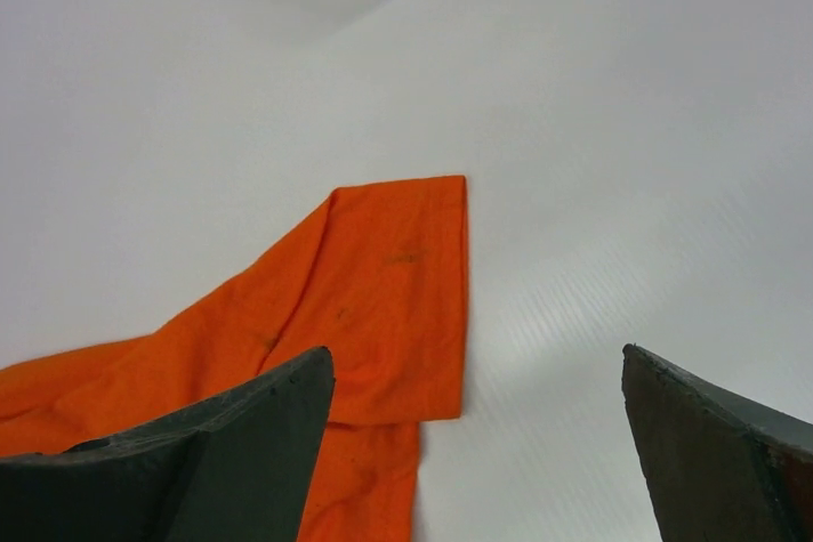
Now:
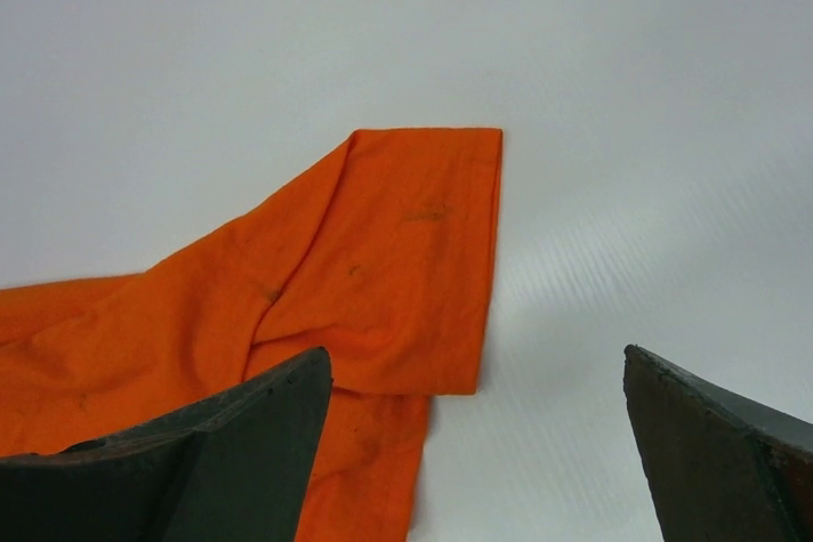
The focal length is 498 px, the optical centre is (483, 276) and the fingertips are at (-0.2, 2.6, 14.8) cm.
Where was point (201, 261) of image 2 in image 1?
[204, 319]
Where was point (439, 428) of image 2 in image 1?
[430, 453]
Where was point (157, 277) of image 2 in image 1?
[164, 337]
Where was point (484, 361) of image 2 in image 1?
[466, 386]
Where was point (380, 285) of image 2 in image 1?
[366, 325]
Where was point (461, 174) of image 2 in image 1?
[431, 218]
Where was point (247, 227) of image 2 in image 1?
[243, 284]
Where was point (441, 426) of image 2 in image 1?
[432, 450]
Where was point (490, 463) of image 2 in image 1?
[481, 482]
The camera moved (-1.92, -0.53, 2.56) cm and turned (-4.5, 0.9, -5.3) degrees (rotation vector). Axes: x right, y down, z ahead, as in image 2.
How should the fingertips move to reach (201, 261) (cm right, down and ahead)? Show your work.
Same point in image 1: (204, 319)
Lens distortion: small
Without the rotation = (204, 319) rotated by (4.5, -0.9, 5.3) degrees = (193, 254)
Disparity in x = 193 - 201 = -8 px, too small to triangulate
Depth ≈ 27.9 cm
Right of the camera ≈ -16.0 cm
Down from the camera ≈ -0.8 cm
From the fingertips = (right, down, depth) - fingertips = (-16.0, -0.8, 27.9) - (-0.2, 2.6, 14.8) = (-15.8, -3.4, 13.1) cm
Between the fingers? no
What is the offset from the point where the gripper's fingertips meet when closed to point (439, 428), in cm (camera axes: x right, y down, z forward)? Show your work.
Same point in image 1: (430, 453)
Lens distortion: small
Without the rotation = (430, 453) rotated by (4.5, -0.9, 5.3) degrees = (409, 405)
Disparity in x = 409 - 439 = -30 px
Pixels from centre = 409 - 483 = -74 px
Depth = (focal length · move right - pixels from centre · move ahead) / disparity = (498 · (-1.92) - (-74) · 2.56) / (-30) = (-956.16 - (-189.44)) / (-30) = -766.72 / (-30) = 25.6 cm
Right of the camera = (x - centre x) · depth / focal length = (439 - 483) · 25.6 / 498 = -2.3 cm
Down from the camera = (y - centre y) · depth / focal length = (428 - 276) · 25.6 / 498 = 7.8 cm
From the fingertips = (right, down, depth) - fingertips = (-2.3, 7.8, 25.6) - (-0.2, 2.6, 14.8) = (-2.1, 5.2, 10.8) cm
Between the fingers? no
